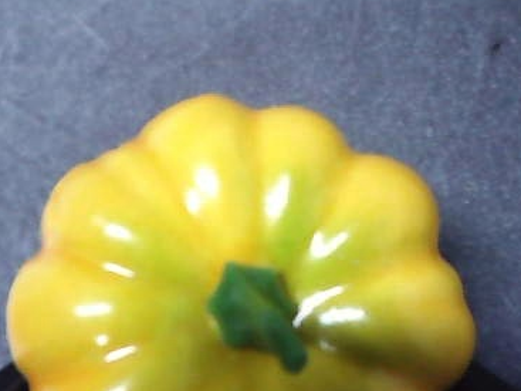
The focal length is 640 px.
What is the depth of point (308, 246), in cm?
9.8
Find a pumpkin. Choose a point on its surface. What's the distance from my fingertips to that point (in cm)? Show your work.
Where the fingertips would meet: pixel (239, 366), depth ≈ 12.3 cm
Pumpkin: pixel (237, 329), depth ≈ 9.1 cm
Ahead = object depth - fingertip depth = 9.1 - 12.3 = -3.2 cm
Right of the fingertips ≈ 0.0 cm
Down from the fingertips ≈ -1.3 cm
Total distance = sqrt(ahead^2 + right^2 + down^2) = sqrt((-3.2)^2 + 0.0^2 + (-1.3)^2) = 3.5 cm
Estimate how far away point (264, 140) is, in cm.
10.2
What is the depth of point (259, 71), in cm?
15.7
